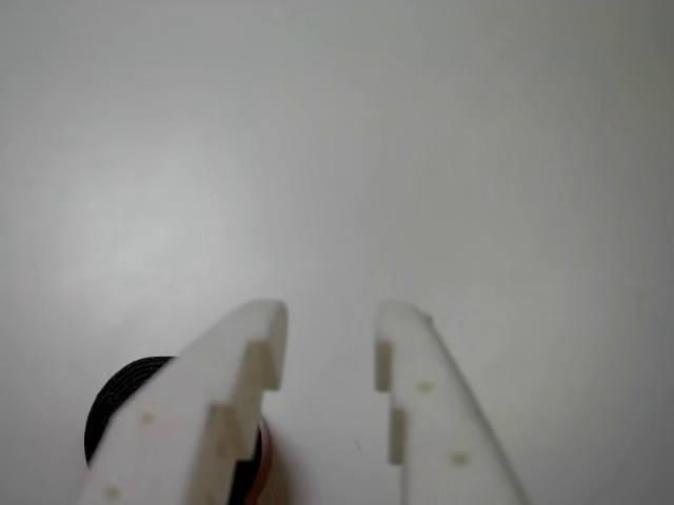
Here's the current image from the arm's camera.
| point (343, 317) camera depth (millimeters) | 237 |
